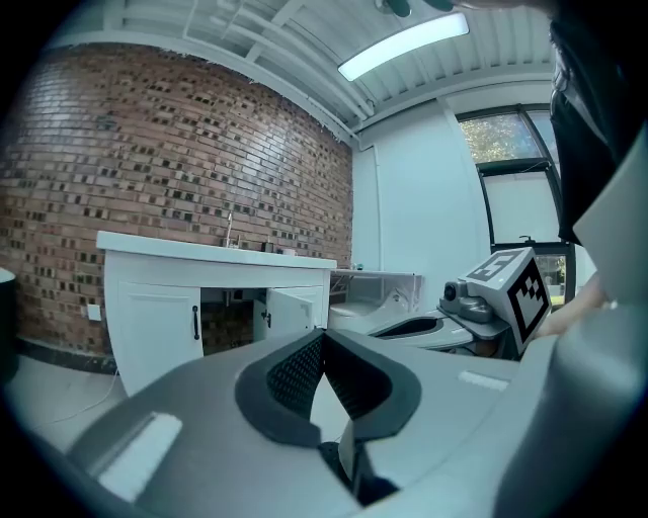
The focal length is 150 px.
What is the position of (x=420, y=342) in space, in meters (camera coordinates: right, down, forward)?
(0.080, 0.074, 0.105)

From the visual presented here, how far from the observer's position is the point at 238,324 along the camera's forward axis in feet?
3.019

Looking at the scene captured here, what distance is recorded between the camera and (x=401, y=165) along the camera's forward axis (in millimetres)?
1475

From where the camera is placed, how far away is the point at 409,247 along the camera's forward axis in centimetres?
137.0

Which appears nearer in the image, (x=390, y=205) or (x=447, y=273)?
(x=447, y=273)

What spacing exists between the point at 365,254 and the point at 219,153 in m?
1.668

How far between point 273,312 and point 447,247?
141.3cm

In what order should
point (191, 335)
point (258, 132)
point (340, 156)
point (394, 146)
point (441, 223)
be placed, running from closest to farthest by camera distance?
point (191, 335), point (258, 132), point (441, 223), point (394, 146), point (340, 156)

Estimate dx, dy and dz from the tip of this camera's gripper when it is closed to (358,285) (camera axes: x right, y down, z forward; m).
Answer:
(0.378, 0.299, 1.560)

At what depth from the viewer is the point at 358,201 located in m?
1.870

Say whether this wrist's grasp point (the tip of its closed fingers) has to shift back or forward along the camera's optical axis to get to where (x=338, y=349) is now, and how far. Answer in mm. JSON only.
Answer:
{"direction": "back", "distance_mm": 32}

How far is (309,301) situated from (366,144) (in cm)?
230.2

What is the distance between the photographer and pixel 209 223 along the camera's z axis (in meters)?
0.813

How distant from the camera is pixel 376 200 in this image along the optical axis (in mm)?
1695

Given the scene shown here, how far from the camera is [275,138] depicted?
3.737 ft

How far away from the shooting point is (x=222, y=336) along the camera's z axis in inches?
32.75

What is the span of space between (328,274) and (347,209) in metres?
1.224

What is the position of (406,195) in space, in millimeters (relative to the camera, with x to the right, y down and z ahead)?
(856, -615, 1427)

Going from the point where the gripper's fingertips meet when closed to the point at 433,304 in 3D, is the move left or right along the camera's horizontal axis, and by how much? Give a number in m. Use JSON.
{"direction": "right", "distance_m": 0.956}

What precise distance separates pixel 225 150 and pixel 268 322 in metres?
1.162

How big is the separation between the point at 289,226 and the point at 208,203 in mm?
631

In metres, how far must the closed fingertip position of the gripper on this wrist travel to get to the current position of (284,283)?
0.595

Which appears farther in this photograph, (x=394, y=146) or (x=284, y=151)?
(x=394, y=146)

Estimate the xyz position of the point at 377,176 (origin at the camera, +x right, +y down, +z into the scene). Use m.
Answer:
(0.640, -0.952, 1.690)

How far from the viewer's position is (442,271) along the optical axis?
1130 millimetres

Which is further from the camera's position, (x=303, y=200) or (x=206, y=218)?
(x=303, y=200)

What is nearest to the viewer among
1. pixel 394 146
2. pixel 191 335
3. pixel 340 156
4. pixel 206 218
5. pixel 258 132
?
pixel 191 335
